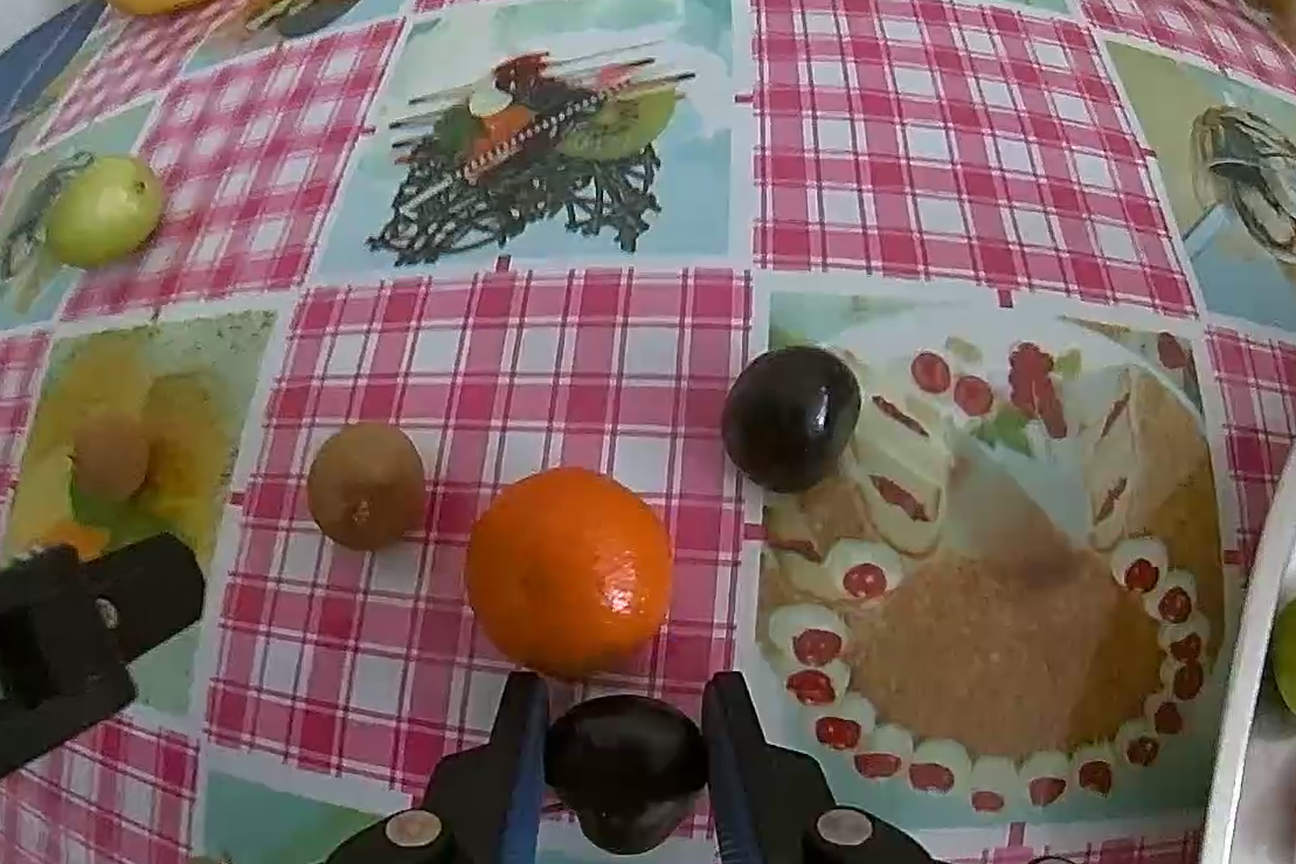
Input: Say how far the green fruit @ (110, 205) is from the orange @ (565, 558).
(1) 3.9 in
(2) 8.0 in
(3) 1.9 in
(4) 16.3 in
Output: 2
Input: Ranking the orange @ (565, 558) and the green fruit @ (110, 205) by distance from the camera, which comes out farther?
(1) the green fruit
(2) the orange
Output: 1
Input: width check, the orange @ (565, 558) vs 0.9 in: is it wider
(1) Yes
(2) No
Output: 1
